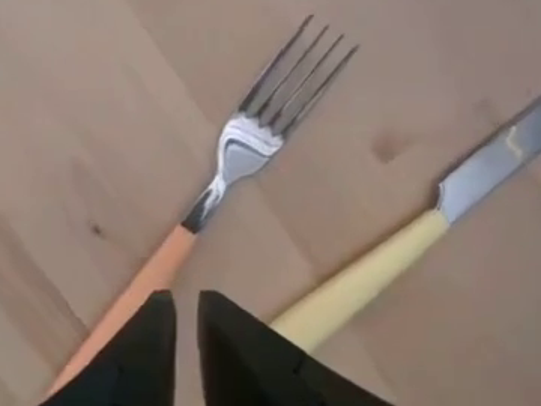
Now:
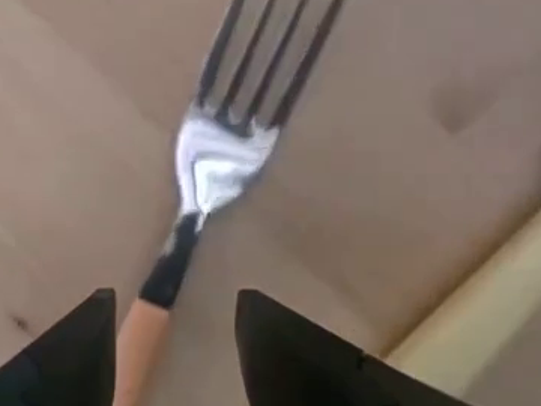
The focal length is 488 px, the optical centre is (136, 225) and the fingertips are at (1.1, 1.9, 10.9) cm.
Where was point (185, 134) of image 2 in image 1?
[226, 128]
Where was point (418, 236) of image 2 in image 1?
[349, 217]
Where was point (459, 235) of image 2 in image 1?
[372, 221]
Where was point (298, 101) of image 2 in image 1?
[299, 123]
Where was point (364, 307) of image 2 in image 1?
[309, 252]
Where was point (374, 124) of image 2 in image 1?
[340, 146]
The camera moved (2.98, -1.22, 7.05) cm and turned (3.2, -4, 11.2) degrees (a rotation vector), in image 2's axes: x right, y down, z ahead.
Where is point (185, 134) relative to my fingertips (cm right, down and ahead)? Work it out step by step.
In image 1: (226, 128)
Lens distortion: small
Without the rotation = (226, 128) rotated by (-3.2, 4, -11.2) degrees = (242, 136)
Disparity in x = 242 − 185 = 57 px
Pixels from centre = 242 − 136 = 106 px
Depth = (focal length × move right − pixels from centre × move ahead) ÷ disparity = (488 × 2.98 − 106 × 7.05) ÷ 57 = (1454.24 − 747.3) ÷ 57 = 706.94 ÷ 57 = 12.4 cm
Right of the camera = (x − centre x) × depth ÷ focal length = (185 − 136) × 12.4 ÷ 488 = 1.2 cm
Down from the camera = (y − centre y) × depth ÷ focal length = (134 − 225) × 12.4 ÷ 488 = -2.3 cm
From the fingertips = (right, down, depth) − fingertips = (1.2, -2.3, 12.4) − (1.1, 1.9, 10.9) = (0.1, -4.2, 1.5) cm
Is that point where the fingertips would close? no
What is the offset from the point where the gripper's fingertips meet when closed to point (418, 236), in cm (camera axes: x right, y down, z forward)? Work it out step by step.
In image 1: (349, 217)
Lens distortion: small
Without the rotation = (349, 217) rotated by (-3.2, 4, -11.2) degrees = (387, 198)
Disparity in y = 198 − 236 = -38 px
Pixels from centre = 198 − 225 = -27 px
Depth = (focal length × move down − pixels from centre × move ahead) ÷ disparity = (488 × (-1.22) − (-27) × 7.05) ÷ (-38) = (-595.36 − (-190.35)) ÷ (-38) = -405.01 ÷ (-38) = 10.7 cm
Right of the camera = (x − centre x) × depth ÷ focal length = (418 − 136) × 10.7 ÷ 488 = 6.2 cm
Down from the camera = (y − centre y) × depth ÷ focal length = (236 − 225) × 10.7 ÷ 488 = 0.2 cm
From the fingertips = (right, down, depth) − fingertips = (6.2, 0.2, 10.7) − (1.1, 1.9, 10.9) = (5.1, -1.7, -0.2) cm
Is that point where the fingertips would close? no
